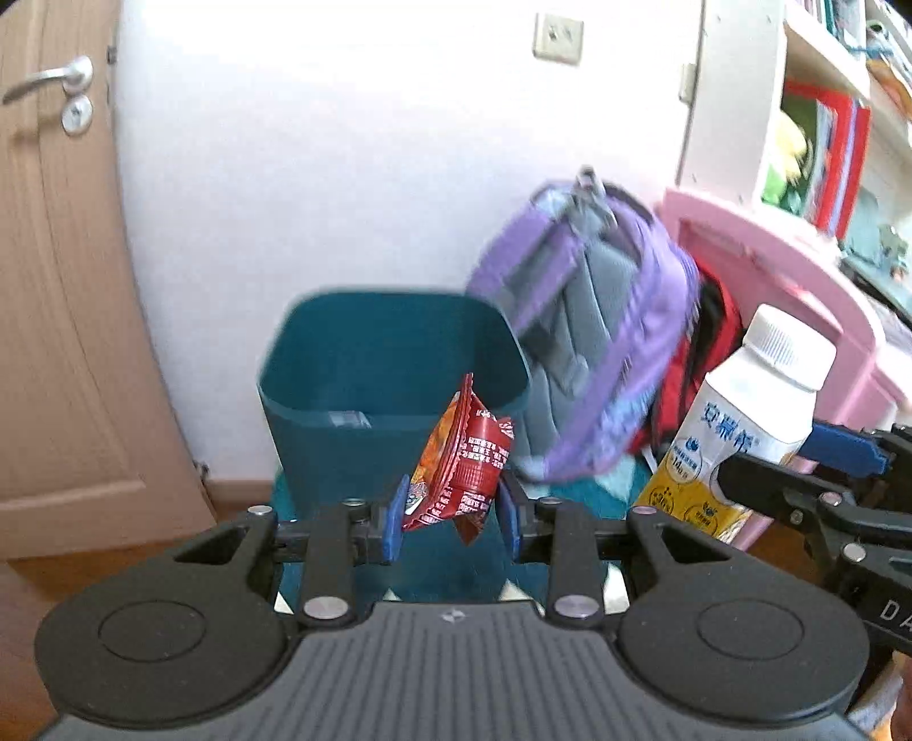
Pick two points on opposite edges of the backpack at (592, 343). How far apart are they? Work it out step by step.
Physical size ~ 32.0 cm
Edge pixels: (473, 272), (659, 383)
Size in the image = sqrt((659 - 473)**2 + (383 - 272)**2) = 217 px
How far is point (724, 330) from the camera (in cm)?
55.6
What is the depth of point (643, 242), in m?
0.44
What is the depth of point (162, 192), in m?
0.53
